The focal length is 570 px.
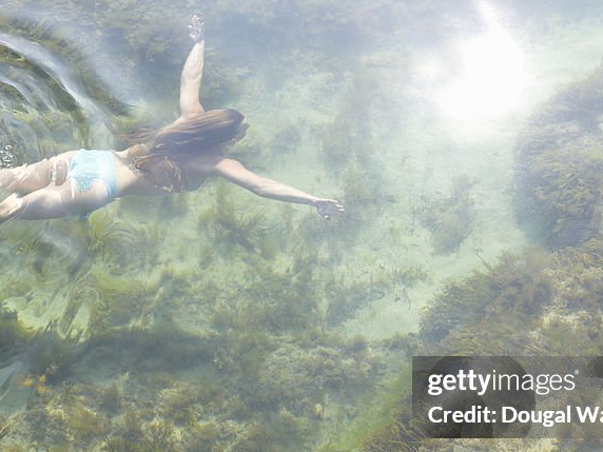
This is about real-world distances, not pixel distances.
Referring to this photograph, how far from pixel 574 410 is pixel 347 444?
2.02 meters

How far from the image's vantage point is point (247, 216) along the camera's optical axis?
6392 millimetres

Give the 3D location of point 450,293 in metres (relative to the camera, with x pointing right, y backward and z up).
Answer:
(1.56, -5.88, -0.71)

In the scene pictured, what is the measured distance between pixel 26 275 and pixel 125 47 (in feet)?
11.4

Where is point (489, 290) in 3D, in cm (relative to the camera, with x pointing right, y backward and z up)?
(196, -588, -68)

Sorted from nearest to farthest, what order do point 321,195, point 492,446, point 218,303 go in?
point 492,446, point 218,303, point 321,195

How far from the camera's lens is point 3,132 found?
18.9ft

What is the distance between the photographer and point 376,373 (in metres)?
5.29

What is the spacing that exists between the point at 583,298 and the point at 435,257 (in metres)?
1.54

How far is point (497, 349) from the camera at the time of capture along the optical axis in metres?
5.30

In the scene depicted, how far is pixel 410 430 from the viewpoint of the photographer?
190 inches

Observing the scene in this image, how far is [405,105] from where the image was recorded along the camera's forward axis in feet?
25.4

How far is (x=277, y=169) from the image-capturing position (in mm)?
6912

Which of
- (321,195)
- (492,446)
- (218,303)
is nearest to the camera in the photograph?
(492,446)

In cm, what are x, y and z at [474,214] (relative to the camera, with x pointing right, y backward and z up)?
(204, -669, 12)

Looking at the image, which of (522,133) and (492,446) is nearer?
(492,446)

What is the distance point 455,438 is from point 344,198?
3.05 meters

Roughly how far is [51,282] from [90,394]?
1.10 metres

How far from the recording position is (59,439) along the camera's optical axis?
14.7ft

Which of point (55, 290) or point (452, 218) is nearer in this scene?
point (55, 290)

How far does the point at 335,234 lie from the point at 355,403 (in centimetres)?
203

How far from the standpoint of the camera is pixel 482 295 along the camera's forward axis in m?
5.82
